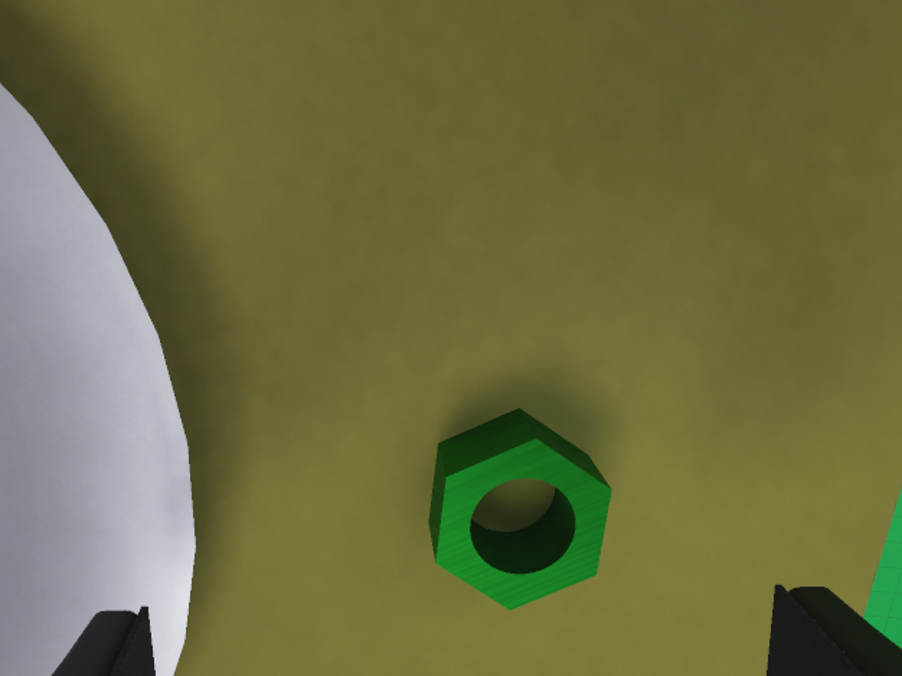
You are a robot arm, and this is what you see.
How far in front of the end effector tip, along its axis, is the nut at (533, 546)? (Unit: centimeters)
3.1 cm in the pointing direction.

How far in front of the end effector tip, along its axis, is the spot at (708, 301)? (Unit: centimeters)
3.8 cm in the pointing direction.

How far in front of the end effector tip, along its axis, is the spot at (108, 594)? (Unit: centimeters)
2.4 cm in the pointing direction.

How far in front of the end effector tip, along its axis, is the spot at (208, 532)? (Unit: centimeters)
3.8 cm in the pointing direction.

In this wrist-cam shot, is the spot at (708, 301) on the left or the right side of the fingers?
That's right.

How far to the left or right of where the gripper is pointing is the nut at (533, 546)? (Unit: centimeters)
Roughly 1.6 cm right.

